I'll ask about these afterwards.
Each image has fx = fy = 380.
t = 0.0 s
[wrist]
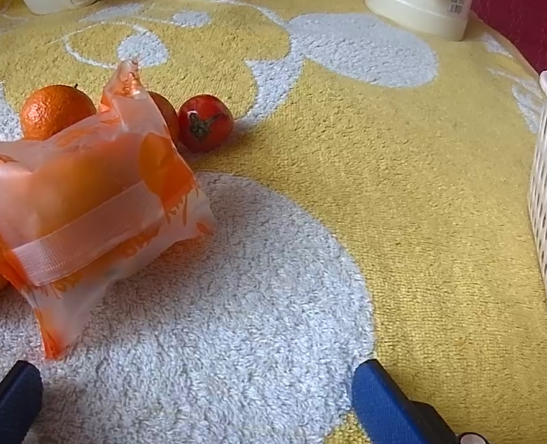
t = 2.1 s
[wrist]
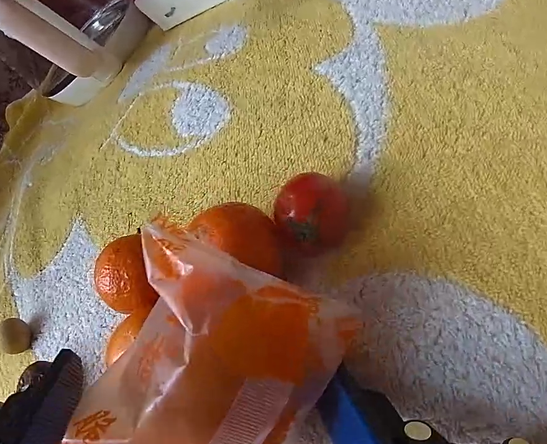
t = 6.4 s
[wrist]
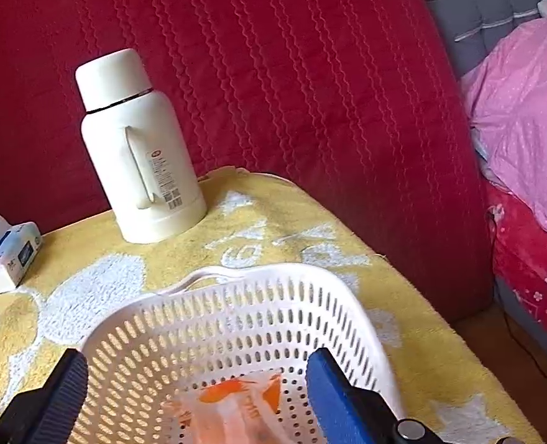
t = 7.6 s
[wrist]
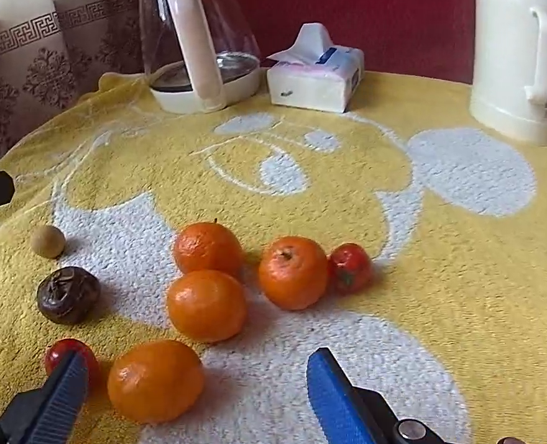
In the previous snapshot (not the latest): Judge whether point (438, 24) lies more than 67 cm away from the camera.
Yep
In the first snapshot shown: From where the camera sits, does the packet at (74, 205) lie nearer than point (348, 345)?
Yep
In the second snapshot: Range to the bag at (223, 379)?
8.4 cm or so.
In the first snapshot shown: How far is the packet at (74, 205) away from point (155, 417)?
6.7 cm or so.
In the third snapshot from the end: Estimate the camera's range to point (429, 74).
Depth: 15.5 cm.
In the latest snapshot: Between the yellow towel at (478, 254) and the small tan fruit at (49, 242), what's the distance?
30.5 cm
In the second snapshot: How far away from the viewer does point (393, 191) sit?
It's about 13.9 cm away.
